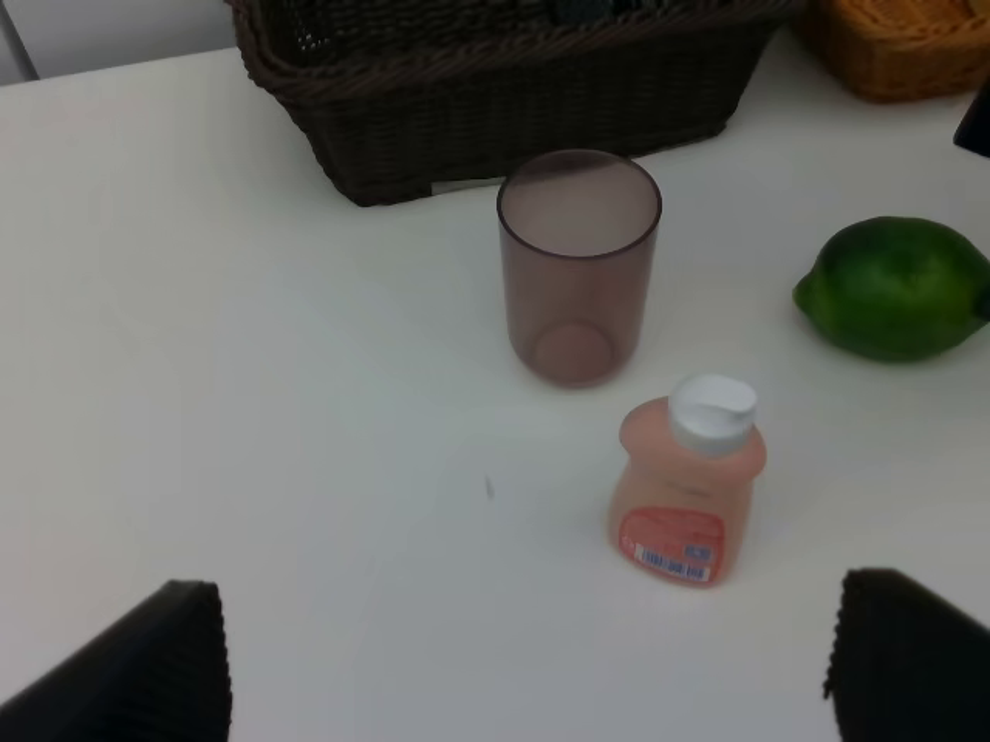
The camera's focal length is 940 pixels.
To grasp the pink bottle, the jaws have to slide right.
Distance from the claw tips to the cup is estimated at 26.1 centimeters.
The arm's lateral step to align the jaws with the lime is 17.4 centimeters to the right.
